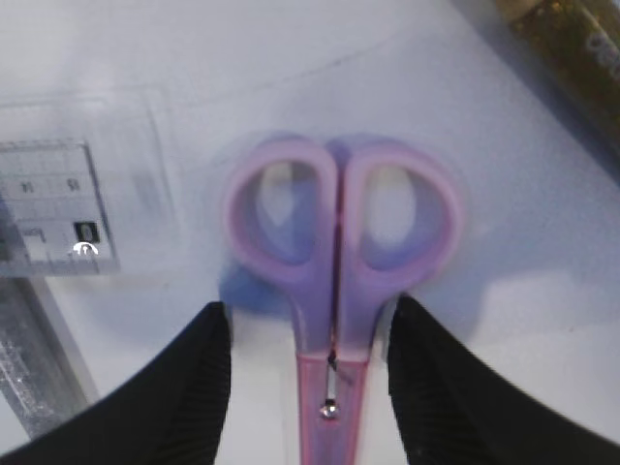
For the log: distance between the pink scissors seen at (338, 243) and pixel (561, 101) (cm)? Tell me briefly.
Measured in 3D, the distance from the pink scissors seen at (338, 243) to pixel (561, 101) is 5.4 cm.
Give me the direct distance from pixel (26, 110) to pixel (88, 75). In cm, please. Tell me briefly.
A straight line from pixel (26, 110) to pixel (88, 75) would be 1.8 cm long.
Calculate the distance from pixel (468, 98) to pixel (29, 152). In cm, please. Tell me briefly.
The straight-line distance between pixel (468, 98) and pixel (29, 152) is 9.0 cm.
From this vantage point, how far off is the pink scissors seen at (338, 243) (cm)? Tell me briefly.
The distance between the lens and the pink scissors seen at (338, 243) is 10.9 cm.
